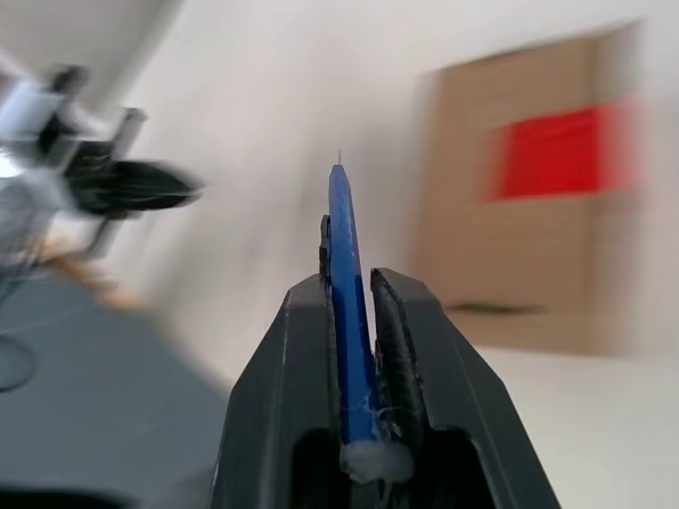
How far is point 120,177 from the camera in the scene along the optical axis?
1.018 feet

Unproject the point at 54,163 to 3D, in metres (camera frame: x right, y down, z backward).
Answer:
(-0.189, -0.060, -0.290)

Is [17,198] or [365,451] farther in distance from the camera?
[17,198]

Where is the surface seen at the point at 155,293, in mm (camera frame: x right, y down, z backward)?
(-164, 34, -397)

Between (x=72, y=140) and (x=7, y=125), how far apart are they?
0.119ft

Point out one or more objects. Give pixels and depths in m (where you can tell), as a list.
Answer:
- box (520,262)
- cutter (346,251): 0.095 m

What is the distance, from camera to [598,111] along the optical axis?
0.20 m

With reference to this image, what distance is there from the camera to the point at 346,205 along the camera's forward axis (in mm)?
110

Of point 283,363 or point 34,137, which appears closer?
point 283,363

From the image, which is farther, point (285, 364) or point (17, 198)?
point (17, 198)

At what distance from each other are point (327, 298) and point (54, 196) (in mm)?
303

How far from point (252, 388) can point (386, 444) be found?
0.065 ft

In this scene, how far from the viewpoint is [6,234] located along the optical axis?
305 mm

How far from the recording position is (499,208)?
202 millimetres

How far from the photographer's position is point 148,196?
318 mm

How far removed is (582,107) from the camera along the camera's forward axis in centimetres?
20.3

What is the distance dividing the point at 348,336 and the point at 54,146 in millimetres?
298

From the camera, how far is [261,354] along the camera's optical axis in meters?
0.07
